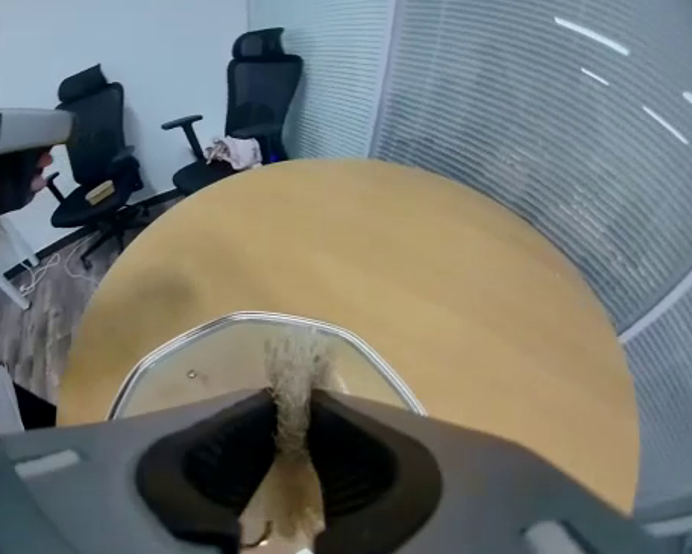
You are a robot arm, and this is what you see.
How far into the scene is point <140, 117>, counting from the camera? (Unit: mm) Return JSON.
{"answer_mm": 958}

What distance separates point <346, 277> from the camera? (Unit: mm) Return JSON.
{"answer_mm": 310}

Checking: how far is point <323, 251> from my camera right now? (Unit: mm) Return JSON.
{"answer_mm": 336}

Compute the depth of point <125, 210> in camera coordinates. (Unit: mm) Return JSON.
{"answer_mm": 1169}

Guess how far point <263, 280> is from the lens. (Unit: mm) Return JSON.
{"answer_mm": 279}

What's the distance from my viewpoint to point <446, 234>? (Unit: mm) Return JSON.
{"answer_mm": 436}

Looking at this photo, what's the depth of point <292, 223>? (Unit: mm) Return JSON.
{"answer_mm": 368}

